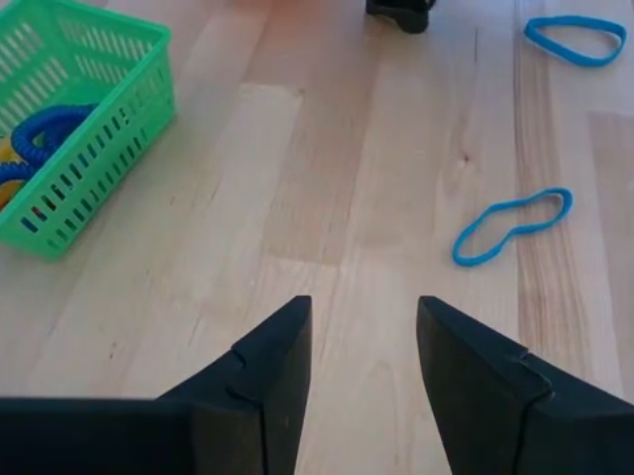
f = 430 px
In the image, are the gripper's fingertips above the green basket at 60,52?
no
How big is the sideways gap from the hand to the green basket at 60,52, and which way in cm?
left: 19.1 centimeters
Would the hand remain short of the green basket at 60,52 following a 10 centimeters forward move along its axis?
yes
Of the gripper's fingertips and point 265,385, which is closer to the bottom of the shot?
point 265,385
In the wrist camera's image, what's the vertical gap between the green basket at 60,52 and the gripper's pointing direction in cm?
up: 7.9 centimeters
